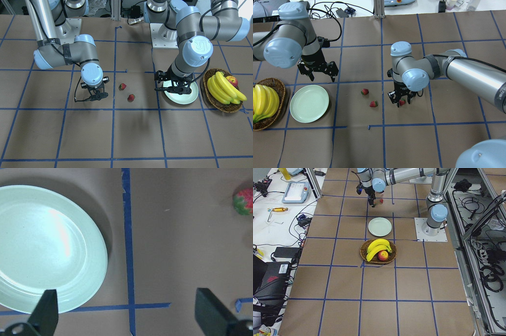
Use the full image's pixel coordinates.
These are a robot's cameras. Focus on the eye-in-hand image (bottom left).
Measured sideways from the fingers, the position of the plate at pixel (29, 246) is 12.4 cm left.
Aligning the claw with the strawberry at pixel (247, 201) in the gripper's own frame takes 14.3 cm right and 5.8 cm up.
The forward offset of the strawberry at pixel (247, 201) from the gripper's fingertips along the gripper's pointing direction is 11.9 cm.
